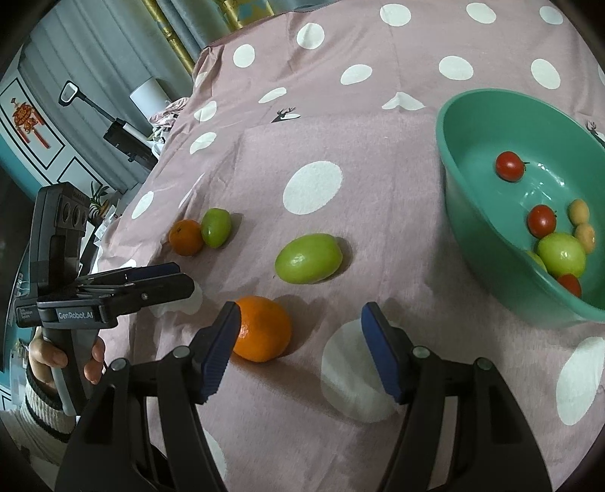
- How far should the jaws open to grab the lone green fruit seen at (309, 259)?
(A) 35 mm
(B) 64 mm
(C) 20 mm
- (A)
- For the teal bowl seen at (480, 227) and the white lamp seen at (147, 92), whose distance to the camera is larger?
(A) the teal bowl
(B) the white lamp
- (B)
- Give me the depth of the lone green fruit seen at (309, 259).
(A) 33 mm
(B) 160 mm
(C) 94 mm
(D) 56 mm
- (B)
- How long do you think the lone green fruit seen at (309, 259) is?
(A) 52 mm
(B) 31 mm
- (A)
